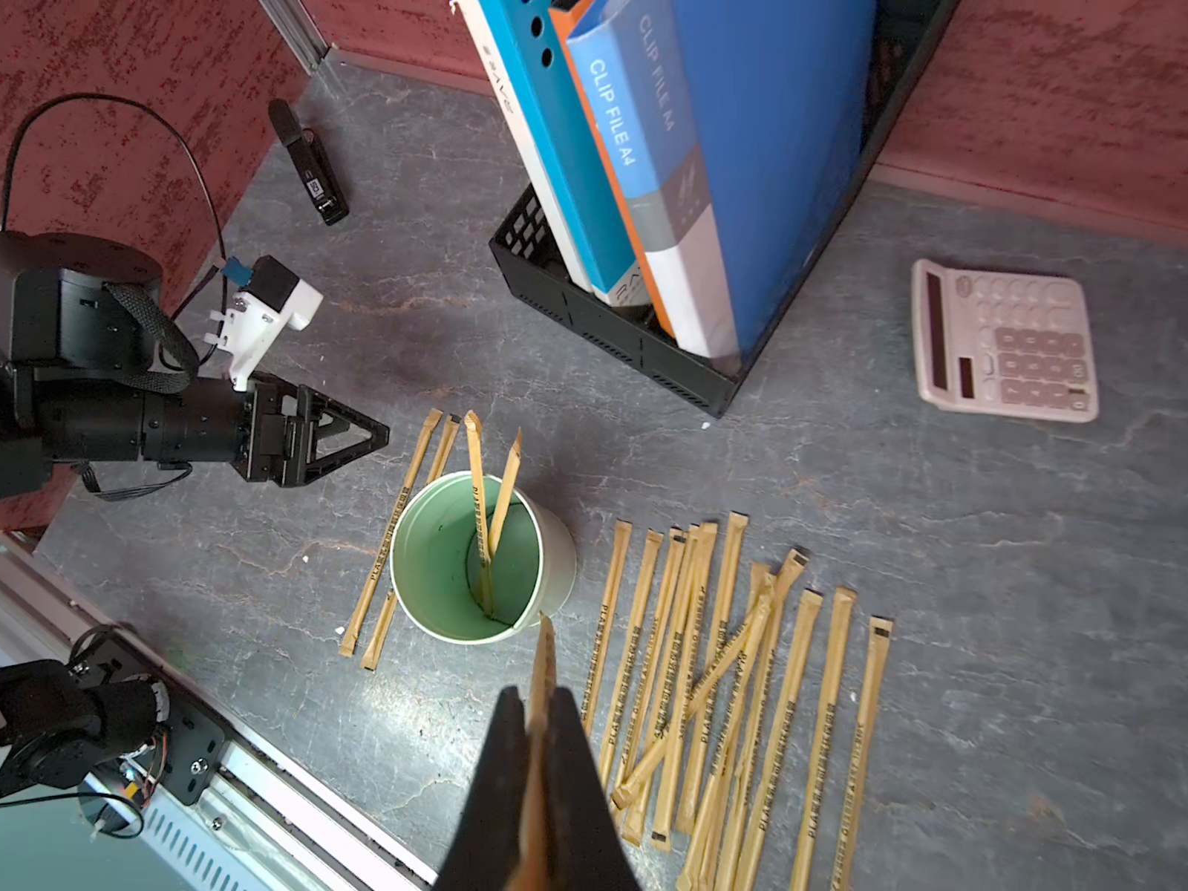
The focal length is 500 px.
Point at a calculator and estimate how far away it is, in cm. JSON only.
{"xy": [1004, 354], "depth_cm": 41.4}
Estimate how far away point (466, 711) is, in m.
0.452
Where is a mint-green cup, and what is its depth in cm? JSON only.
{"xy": [434, 564], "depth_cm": 39.8}
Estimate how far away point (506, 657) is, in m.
0.456
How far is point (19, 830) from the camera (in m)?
0.506
